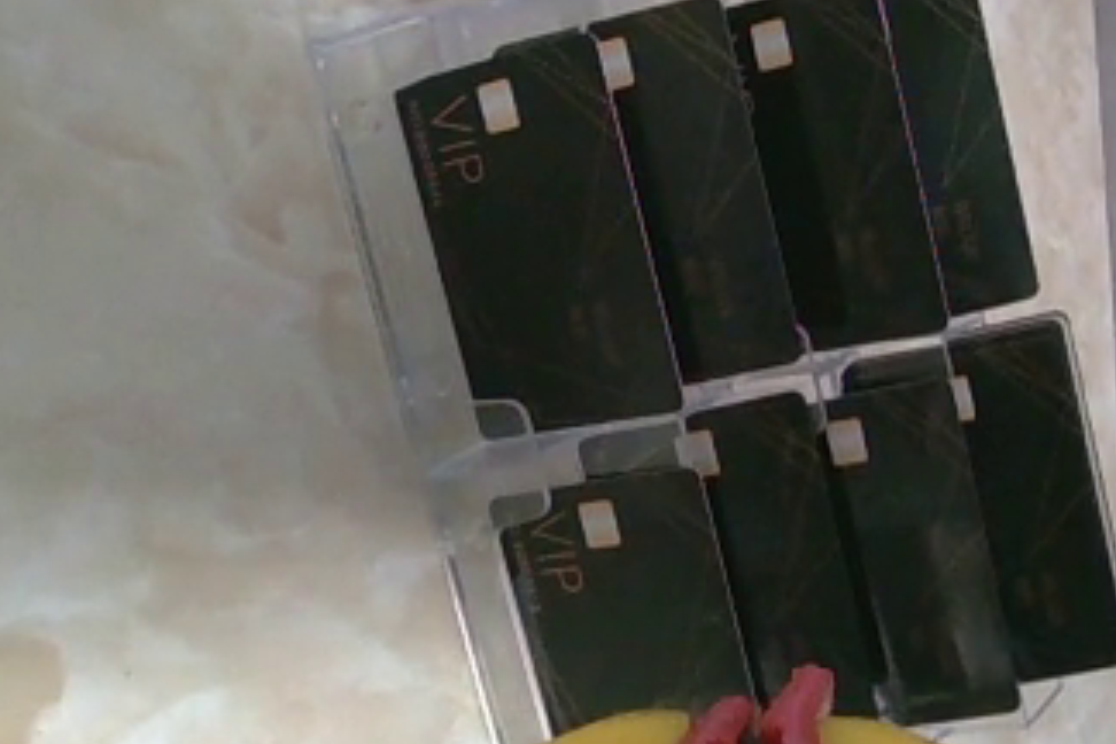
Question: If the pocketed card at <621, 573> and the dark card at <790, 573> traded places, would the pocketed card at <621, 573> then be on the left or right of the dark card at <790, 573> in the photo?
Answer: Right

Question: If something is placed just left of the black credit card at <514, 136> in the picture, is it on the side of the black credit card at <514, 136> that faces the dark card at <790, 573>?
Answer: No

